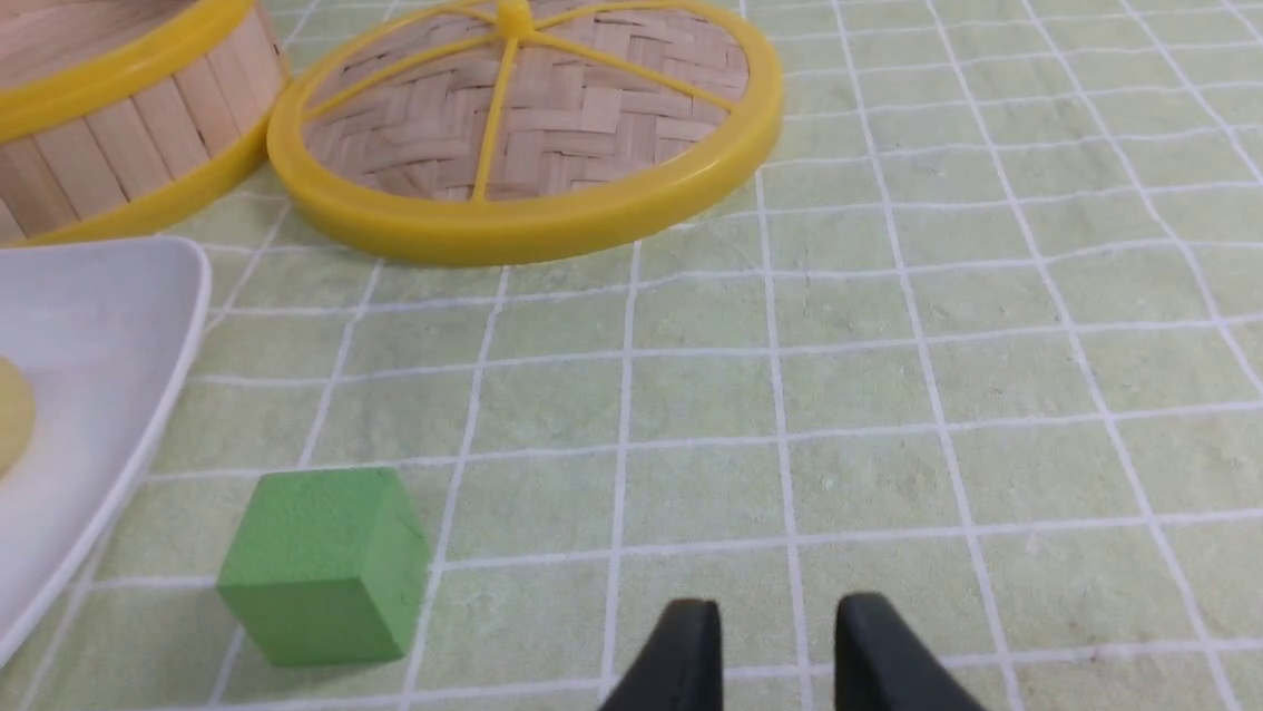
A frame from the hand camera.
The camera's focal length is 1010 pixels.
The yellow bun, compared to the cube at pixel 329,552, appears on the left side in the image.
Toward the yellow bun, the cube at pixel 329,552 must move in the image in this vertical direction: up.
